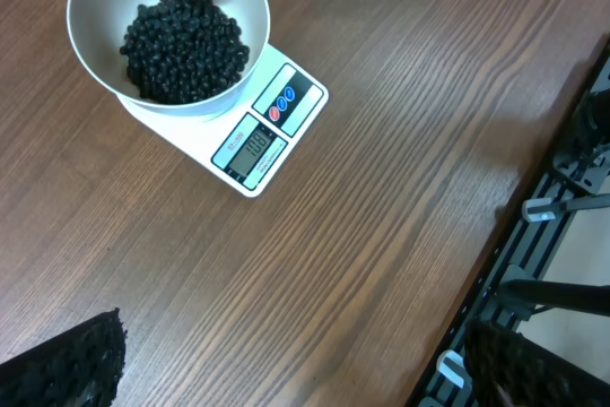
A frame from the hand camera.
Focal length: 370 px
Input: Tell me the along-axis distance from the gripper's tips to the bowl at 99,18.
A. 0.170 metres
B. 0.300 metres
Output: B. 0.300 metres
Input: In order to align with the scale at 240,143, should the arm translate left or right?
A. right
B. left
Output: B. left
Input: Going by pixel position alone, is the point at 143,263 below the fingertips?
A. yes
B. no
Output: B. no
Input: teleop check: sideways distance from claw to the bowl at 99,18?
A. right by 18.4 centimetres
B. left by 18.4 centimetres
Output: B. left by 18.4 centimetres
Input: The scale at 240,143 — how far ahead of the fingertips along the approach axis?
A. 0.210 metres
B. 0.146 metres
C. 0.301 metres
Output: C. 0.301 metres
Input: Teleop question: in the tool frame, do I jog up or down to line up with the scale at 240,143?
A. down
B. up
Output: A. down
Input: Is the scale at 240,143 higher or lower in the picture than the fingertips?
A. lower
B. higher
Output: B. higher
